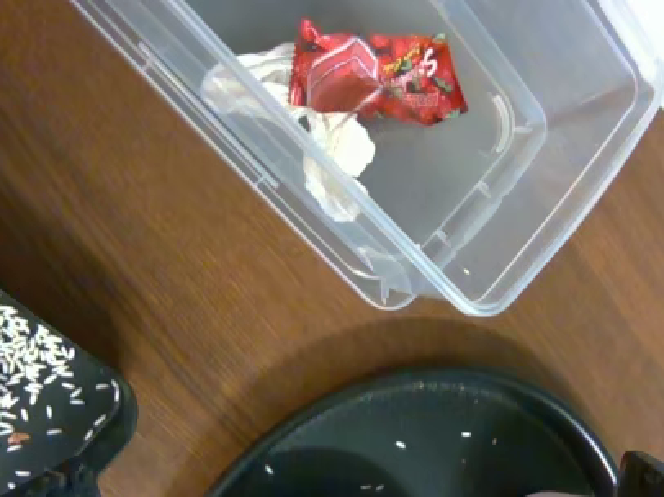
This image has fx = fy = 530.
how far in front of the tool tip is the red snack wrapper seen at 383,74, along the approach
1) 0.549m 2) 0.270m
=> 2)
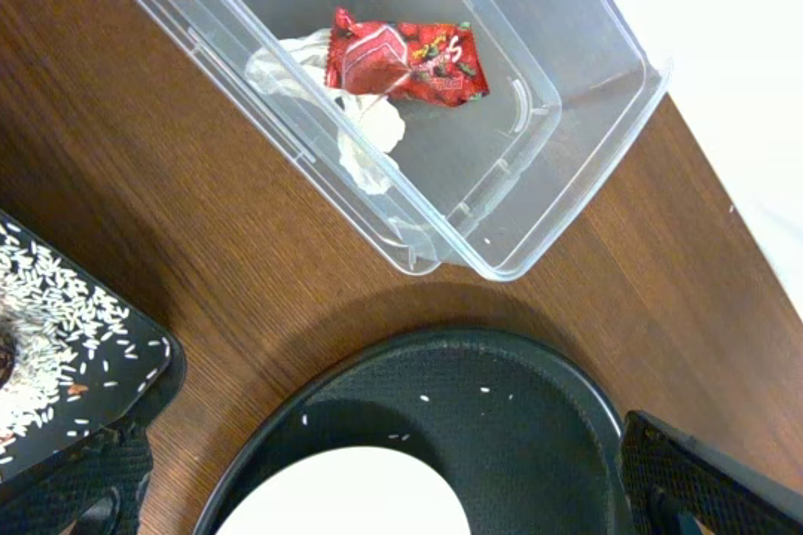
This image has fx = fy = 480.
how far in front of the tool tip is the black tray seen at 127,403, along the approach
1) 0.423m 2) 0.243m 3) 0.140m
=> 3)
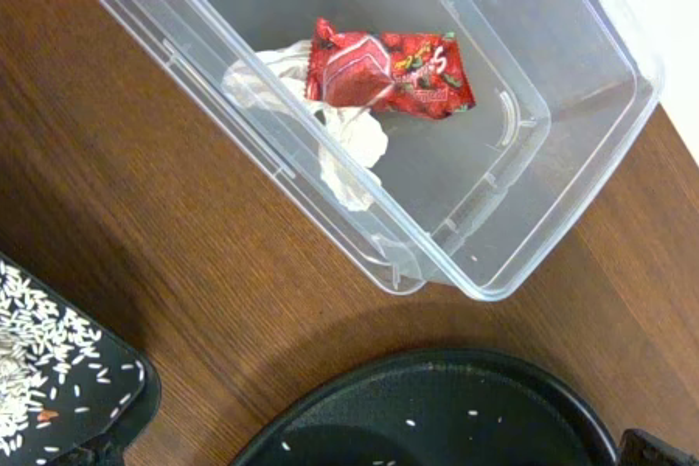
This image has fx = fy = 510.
how far in front of the tool tip is the red snack wrapper seen at 389,70, along the approach
1) 0.261m 2) 0.127m
=> 1)
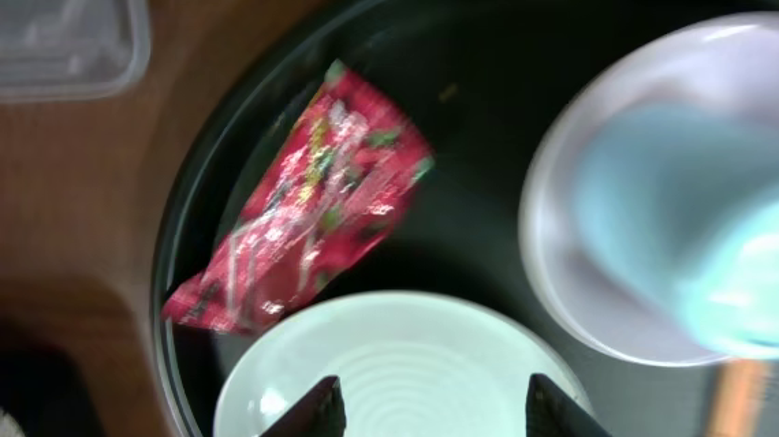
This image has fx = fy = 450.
how far in front of the tool tip is the red snack wrapper seen at 325,205, along the approach
1) 0.070m 2) 0.104m
=> 2)
